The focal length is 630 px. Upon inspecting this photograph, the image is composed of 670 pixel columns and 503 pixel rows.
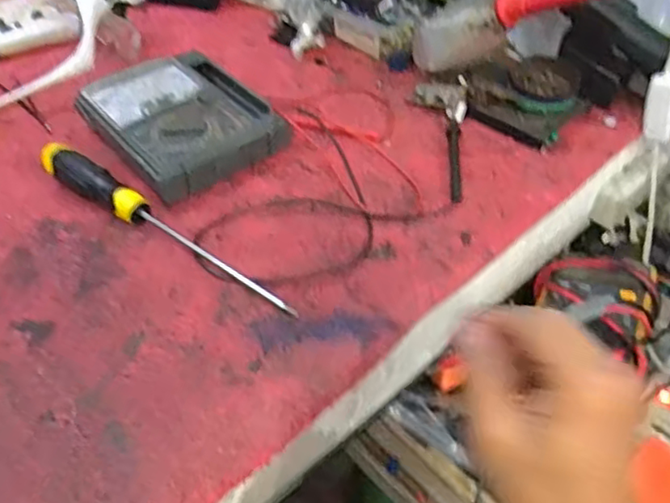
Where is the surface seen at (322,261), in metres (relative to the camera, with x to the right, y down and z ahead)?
(-0.008, 0.007, 0.442)

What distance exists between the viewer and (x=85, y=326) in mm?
401

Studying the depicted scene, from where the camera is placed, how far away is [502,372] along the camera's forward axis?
0.30m

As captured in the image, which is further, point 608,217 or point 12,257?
point 608,217

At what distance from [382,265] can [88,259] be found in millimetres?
207

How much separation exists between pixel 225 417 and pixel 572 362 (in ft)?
0.63

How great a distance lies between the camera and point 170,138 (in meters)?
0.49

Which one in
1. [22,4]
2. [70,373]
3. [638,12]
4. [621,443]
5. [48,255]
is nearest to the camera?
[621,443]

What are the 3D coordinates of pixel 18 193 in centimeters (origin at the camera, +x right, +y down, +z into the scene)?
(-24.6, -4.5, 49.3)

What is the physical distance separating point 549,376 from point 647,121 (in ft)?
1.18

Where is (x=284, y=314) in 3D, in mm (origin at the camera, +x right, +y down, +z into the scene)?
(-33, 41, 412)

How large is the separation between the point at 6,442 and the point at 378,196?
0.973 feet

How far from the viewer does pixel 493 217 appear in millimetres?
477

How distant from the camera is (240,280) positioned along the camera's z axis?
433 millimetres

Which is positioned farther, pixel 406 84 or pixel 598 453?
pixel 406 84

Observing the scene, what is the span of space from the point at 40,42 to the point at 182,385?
467 millimetres

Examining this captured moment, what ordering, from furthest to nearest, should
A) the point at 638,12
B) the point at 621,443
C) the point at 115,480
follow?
the point at 638,12, the point at 115,480, the point at 621,443

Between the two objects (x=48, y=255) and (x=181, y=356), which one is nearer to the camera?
(x=181, y=356)

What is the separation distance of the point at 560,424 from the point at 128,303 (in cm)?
27.6

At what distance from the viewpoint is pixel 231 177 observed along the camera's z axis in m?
0.51

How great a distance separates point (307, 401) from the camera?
1.230 ft

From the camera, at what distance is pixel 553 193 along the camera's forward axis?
501mm

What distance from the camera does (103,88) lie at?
53.6cm
